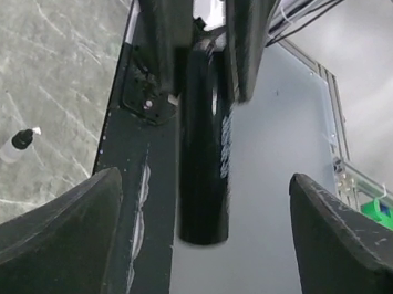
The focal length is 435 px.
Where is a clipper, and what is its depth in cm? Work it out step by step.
Pixel: (203, 161)
Opposite edges: (203, 246), (206, 49)
Size in the image = √((206 - 203)² + (246 - 49)²) = 197 px
Physical size ≈ 6.2 cm
Depth = focal length × physical size / size in the image = 435 × 6.2 / 197 = 13.7 cm
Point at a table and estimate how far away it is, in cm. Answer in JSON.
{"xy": [250, 238], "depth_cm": 62.8}
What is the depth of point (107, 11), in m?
0.643
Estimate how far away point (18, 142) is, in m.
0.414
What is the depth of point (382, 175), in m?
1.471
